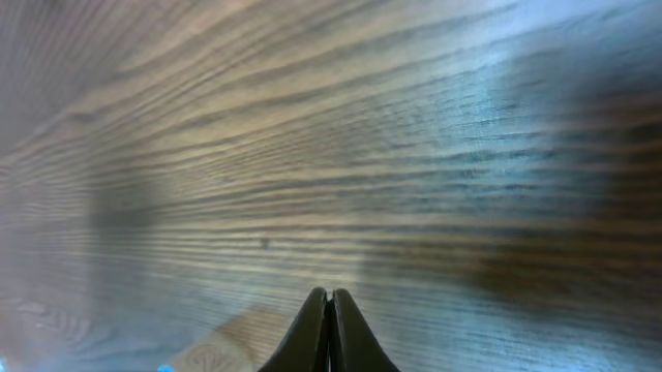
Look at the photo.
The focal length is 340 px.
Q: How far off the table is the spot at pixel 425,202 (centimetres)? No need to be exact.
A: 0
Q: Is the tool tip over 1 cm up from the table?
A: yep
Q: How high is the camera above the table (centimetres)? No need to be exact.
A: 9
